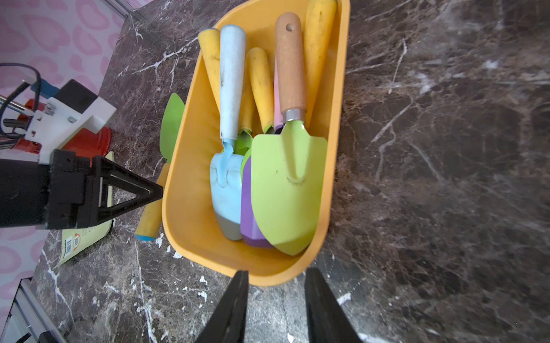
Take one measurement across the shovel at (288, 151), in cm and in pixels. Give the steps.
True span ≈ 16.3 cm
Opposite edges: (277, 248), (302, 41)
Span in the image = √((302 − 277)² + (248 − 41)²) = 209 px
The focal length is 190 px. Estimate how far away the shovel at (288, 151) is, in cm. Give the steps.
Distance = focal length × true span / span in the image = 190 × 16.3 / 209 = 14.8 cm
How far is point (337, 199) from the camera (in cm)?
18.3
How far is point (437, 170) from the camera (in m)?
0.153
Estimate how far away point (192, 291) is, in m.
0.234
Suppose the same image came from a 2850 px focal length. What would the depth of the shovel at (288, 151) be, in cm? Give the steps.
Distance = focal length × true span / span in the image = 2850 × 16.3 / 209 = 222.3 cm
